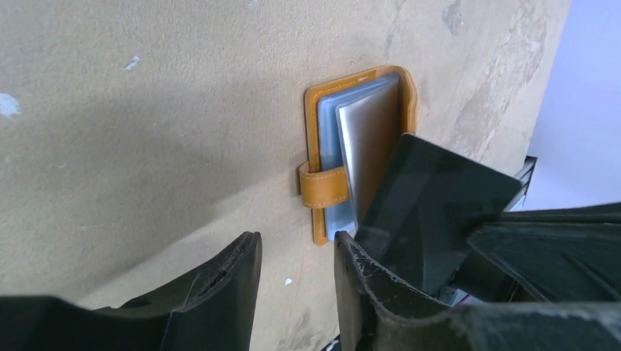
In camera coordinates, the surface at (69,287) has a depth of 123 mm.
From the card holder near (360,86) to the surface at (400,209) it is 76 mm.
In this image, the depth of the surface at (400,209) is roughly 162 mm.
Between the surface at (290,261) and the surface at (69,287), the distance is 116 mm.
